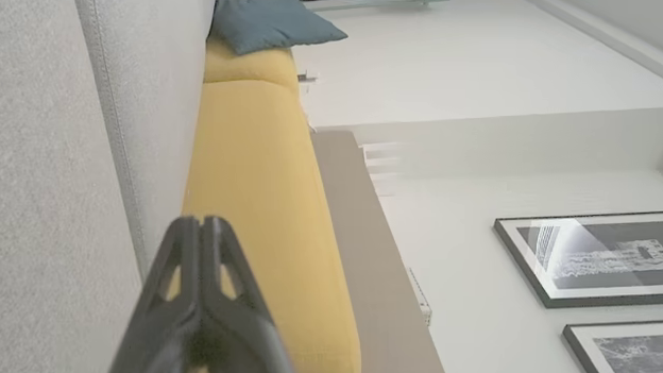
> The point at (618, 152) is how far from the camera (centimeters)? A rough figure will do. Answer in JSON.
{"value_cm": 241}
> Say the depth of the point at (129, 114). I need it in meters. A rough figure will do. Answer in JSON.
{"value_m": 0.63}
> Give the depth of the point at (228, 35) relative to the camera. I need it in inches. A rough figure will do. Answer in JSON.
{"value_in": 74}
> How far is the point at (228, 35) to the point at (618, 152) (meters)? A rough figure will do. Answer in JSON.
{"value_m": 1.64}
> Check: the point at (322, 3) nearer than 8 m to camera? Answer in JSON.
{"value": true}
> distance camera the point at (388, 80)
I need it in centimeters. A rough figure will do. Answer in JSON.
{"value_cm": 252}
